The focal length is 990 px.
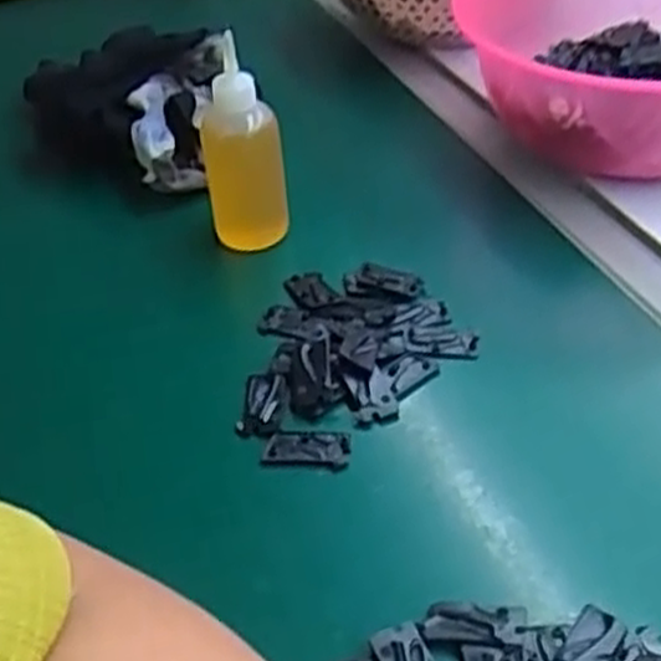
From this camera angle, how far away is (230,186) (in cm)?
47.9

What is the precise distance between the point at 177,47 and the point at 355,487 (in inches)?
11.55

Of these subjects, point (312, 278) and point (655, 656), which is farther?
point (312, 278)

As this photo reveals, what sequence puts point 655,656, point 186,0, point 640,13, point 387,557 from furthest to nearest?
point 186,0 → point 640,13 → point 387,557 → point 655,656

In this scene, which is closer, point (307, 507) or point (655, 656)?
point (655, 656)

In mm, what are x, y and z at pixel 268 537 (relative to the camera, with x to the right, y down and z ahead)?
(-23, 76, 366)

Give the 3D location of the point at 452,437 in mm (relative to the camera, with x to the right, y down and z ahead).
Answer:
(49, 43, 397)

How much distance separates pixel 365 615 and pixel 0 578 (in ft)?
0.458

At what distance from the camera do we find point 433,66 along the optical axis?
0.630 metres

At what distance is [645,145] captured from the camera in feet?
1.511

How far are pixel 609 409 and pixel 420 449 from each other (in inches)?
3.31

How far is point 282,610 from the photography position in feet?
1.119

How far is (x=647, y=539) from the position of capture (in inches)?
13.74

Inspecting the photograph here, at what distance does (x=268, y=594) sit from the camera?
0.346 m

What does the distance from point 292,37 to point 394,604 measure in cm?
47.6

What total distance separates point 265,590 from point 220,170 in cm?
21.3

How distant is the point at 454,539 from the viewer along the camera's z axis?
1.176 ft

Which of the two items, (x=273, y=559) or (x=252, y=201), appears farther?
(x=252, y=201)

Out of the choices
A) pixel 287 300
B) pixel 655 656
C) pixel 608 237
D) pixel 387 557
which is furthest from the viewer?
pixel 608 237

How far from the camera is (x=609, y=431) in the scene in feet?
1.297

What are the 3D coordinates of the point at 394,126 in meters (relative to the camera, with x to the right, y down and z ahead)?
(0.041, -0.130, 0.625)

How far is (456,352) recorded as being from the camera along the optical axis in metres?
0.431

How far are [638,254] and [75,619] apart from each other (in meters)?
0.345
